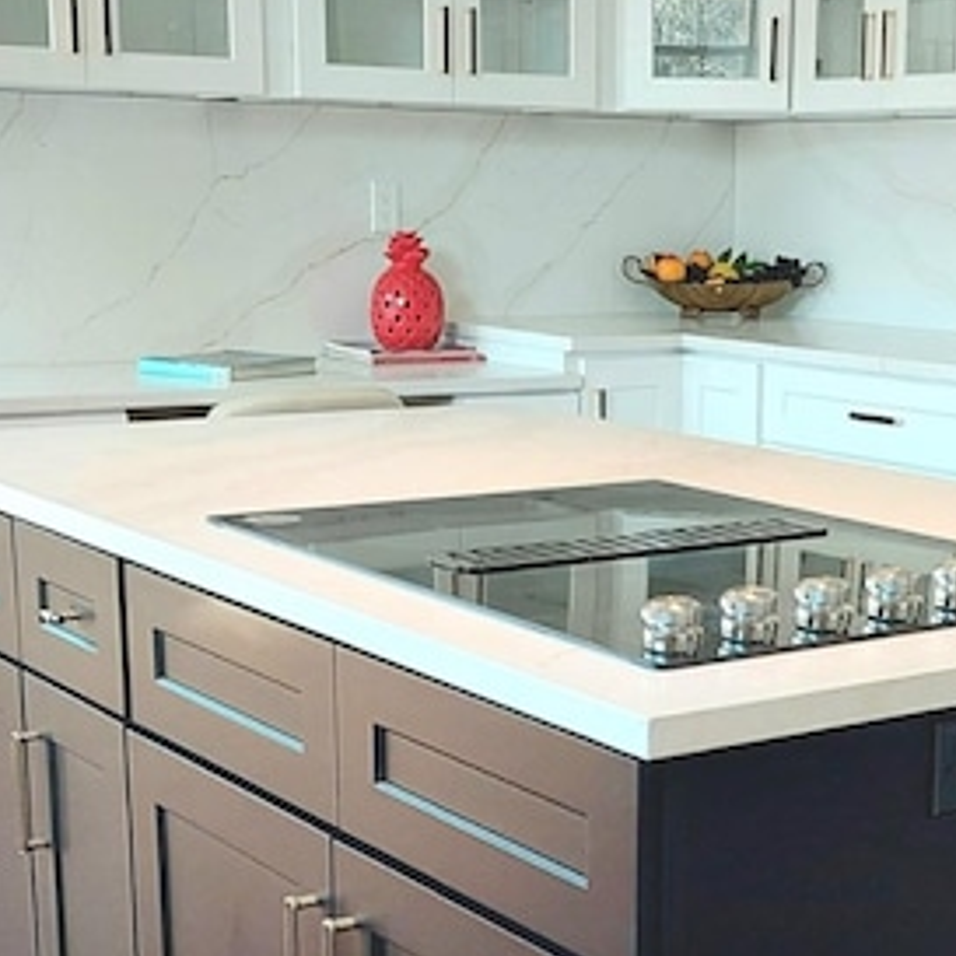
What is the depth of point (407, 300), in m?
4.648
